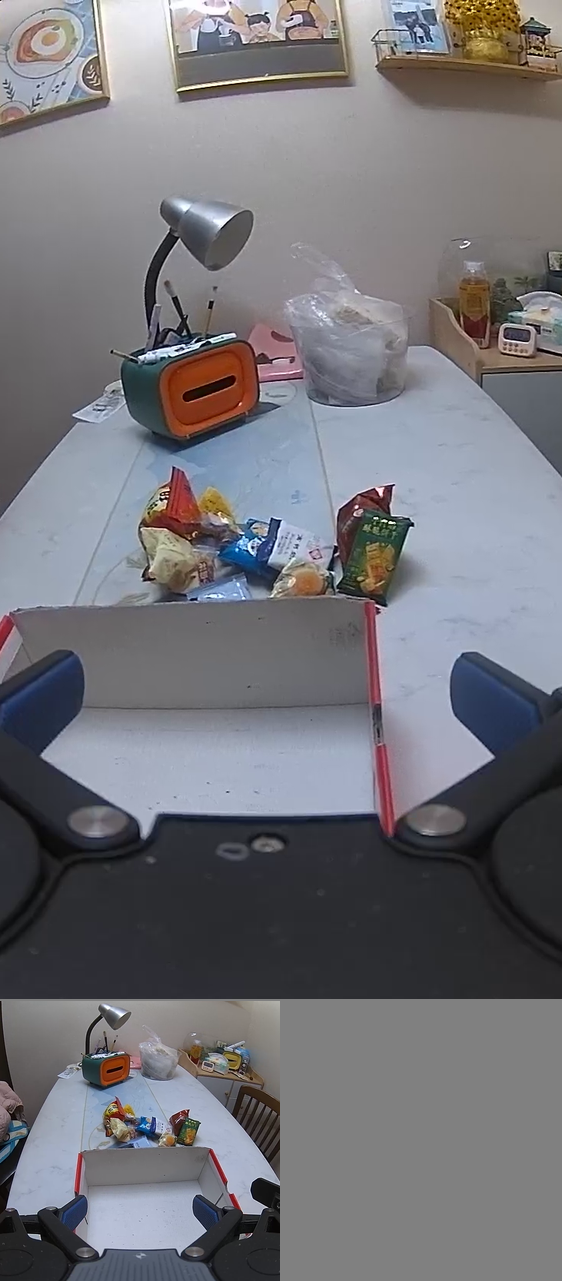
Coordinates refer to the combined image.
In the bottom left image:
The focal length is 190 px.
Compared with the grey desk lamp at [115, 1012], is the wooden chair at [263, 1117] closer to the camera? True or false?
False
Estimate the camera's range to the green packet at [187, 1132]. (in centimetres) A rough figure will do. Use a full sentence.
In camera coordinates, the green packet at [187, 1132] has a depth of 55 cm.
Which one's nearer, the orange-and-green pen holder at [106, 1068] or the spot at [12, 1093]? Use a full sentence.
Comparing the orange-and-green pen holder at [106, 1068] and the spot at [12, 1093], the smaller distance from the camera belongs to the orange-and-green pen holder at [106, 1068].
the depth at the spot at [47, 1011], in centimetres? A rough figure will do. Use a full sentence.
The spot at [47, 1011] is at a depth of 89 cm.
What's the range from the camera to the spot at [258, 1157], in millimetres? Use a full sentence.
From where the picture was taken, the spot at [258, 1157] is about 541 mm away.
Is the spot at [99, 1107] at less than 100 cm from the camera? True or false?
True
